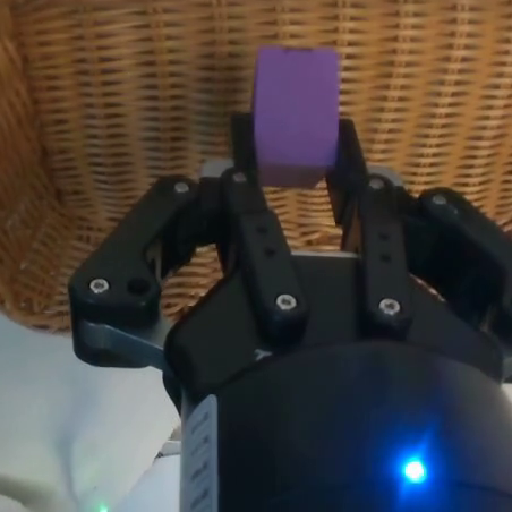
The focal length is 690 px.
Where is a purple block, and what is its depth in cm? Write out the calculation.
Position in the image: (297, 80)
Opposite edges: (254, 116), (338, 118)
Size in the image = √((338 - 254)² + (118 - 116)²) = 84 px
Actual size ≈ 2.5 cm
Depth = focal length × actual size / size in the image = 690 × 2.5 / 84 = 20.5 cm
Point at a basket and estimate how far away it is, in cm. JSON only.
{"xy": [62, 87], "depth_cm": 30.6}
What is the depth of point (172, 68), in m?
0.30
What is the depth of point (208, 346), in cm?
13.4
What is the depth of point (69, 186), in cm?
34.2
